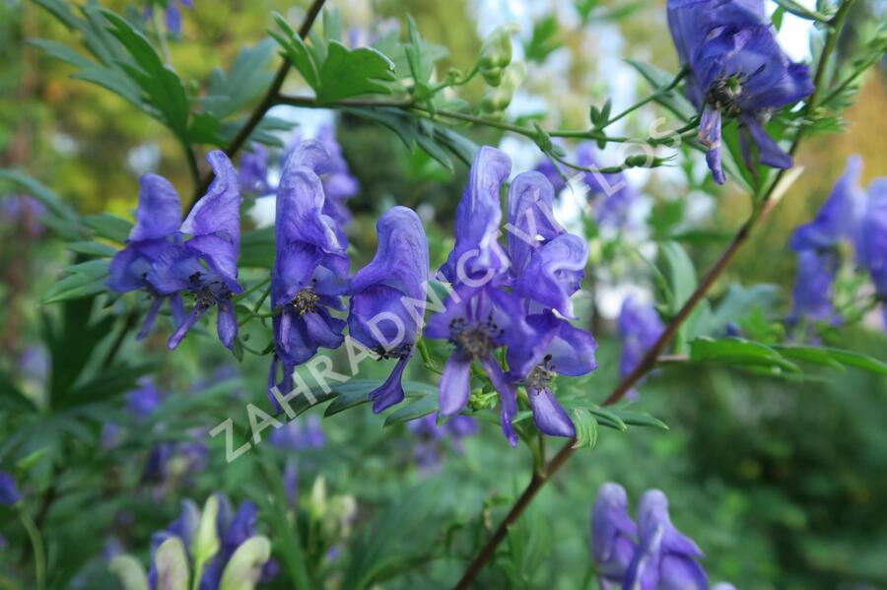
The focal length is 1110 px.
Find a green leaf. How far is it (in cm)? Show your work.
Pixel: (153, 76)
Edges: (108, 10), (186, 136)
Size in the image = sqrt((186 - 108)**2 + (136 - 10)**2) = 148 px
True size ~ 2.6 cm
Depth = focal length * true size / size in the image = 1110 * 2.6 / 148 = 19.5 cm
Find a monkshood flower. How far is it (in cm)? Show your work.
Pixel: (543, 296)
Edges: (535, 172), (557, 434)
Size in the image = sqrt((557 - 535)**2 + (434 - 172)**2) = 263 px
True size ~ 3.8 cm
Depth = focal length * true size / size in the image = 1110 * 3.8 / 263 = 16.0 cm
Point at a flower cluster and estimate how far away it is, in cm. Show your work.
Pixel: (511, 297)
Edges: (503, 153), (514, 442)
Size in the image = sqrt((514 - 503)**2 + (442 - 153)**2) = 289 px
True size ~ 4.1 cm
Depth = focal length * true size / size in the image = 1110 * 4.1 / 289 = 15.7 cm
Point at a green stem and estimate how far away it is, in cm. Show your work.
Pixel: (649, 98)
Edges: (600, 129), (689, 71)
Size in the image = sqrt((689 - 600)**2 + (129 - 71)**2) = 106 px
True size ~ 1.8 cm
Depth = focal length * true size / size in the image = 1110 * 1.8 / 106 = 18.8 cm
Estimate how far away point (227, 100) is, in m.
0.221
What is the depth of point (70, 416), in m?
0.239
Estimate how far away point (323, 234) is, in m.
0.164
